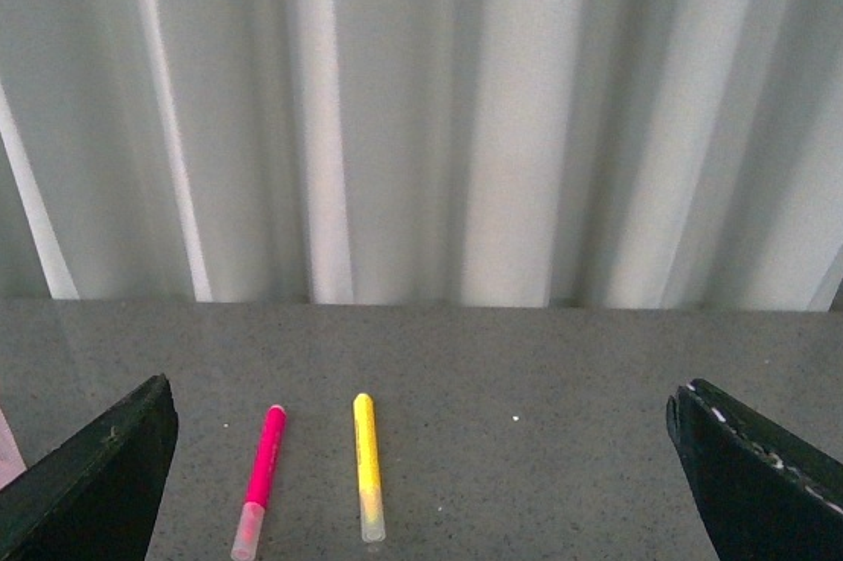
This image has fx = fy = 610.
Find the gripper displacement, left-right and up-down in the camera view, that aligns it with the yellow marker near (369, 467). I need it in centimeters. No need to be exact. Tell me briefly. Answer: The offset is 1 centimetre left and 28 centimetres down.
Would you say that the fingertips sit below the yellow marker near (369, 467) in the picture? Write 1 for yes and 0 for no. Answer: 0.
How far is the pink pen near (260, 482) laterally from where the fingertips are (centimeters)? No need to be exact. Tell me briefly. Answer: Probably 8 centimetres left.
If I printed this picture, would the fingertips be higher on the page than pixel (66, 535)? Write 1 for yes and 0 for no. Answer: 1.
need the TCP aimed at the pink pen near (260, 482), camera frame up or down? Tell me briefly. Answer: Down in the wrist-cam view.
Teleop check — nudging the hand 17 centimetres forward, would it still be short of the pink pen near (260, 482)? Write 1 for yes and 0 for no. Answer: 1
